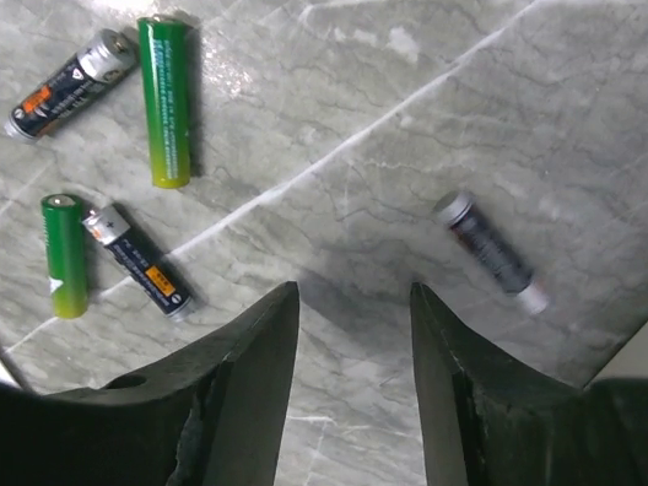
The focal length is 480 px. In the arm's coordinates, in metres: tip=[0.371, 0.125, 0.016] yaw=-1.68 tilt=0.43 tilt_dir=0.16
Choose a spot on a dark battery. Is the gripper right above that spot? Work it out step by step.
Dark battery: at (98, 66)
Going straight down, the gripper lands at: (353, 290)
Gap right in the picture ≈ -0.061 m
Gap up in the picture ≈ 0.068 m
Picture right, in the arm's axes = (cos(yaw), sin(yaw)) = (cos(-1.68), sin(-1.68)) = (-0.109, -0.994)
Picture up, in the arm's axes = (-sin(yaw), cos(yaw)) = (0.994, -0.109)
Move = gap right × picture right + gap up × picture up = -0.061 × (-0.109, -0.994) + 0.068 × (0.994, -0.109) = (0.074, 0.053) m
Goal = tip + move = (0.371, 0.125) + (0.074, 0.053) = (0.445, 0.178) m
Distance to move = √(0.074² + 0.053²) = 0.091 m
Lined up (within 0.02 m)? 0.091 ≥ 0.02, so no
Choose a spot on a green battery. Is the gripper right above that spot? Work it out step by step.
Green battery: at (161, 33)
Going straight down, the gripper lands at: (353, 290)
Gap right in the picture ≈ -0.043 m
Gap up in the picture ≈ 0.075 m
Picture right, in the arm's axes = (cos(yaw), sin(yaw)) = (cos(-1.68), sin(-1.68)) = (-0.109, -0.994)
Picture up, in the arm's axes = (-sin(yaw), cos(yaw)) = (0.994, -0.109)
Move = gap right × picture right + gap up × picture up = -0.043 × (-0.109, -0.994) + 0.075 × (0.994, -0.109) = (0.079, 0.035) m
Goal = tip + move = (0.371, 0.125) + (0.079, 0.035) = (0.450, 0.160) m
Distance to move = √(0.079² + 0.035²) = 0.086 m
Lined up (within 0.02 m)? 0.086 ≥ 0.02, so no
